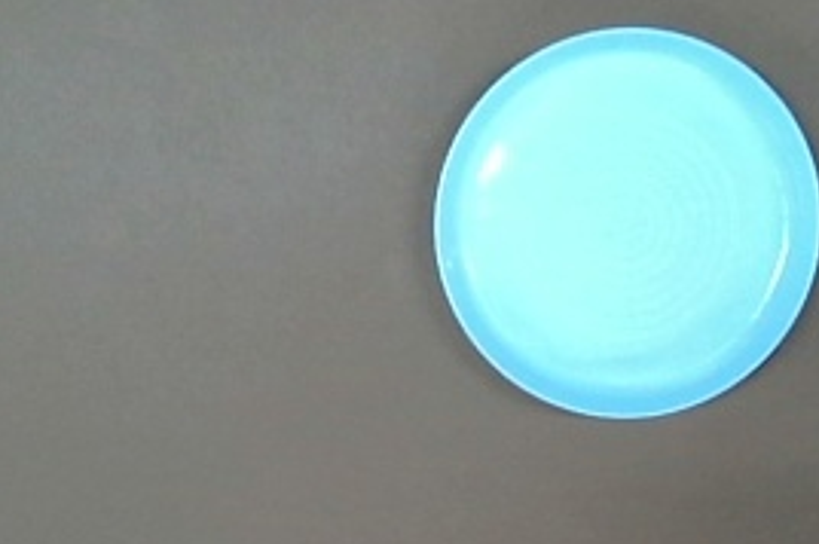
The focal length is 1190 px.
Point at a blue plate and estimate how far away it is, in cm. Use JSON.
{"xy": [628, 215], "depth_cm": 58.2}
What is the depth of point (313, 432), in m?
0.62
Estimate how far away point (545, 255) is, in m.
0.59
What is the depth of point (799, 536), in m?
0.61
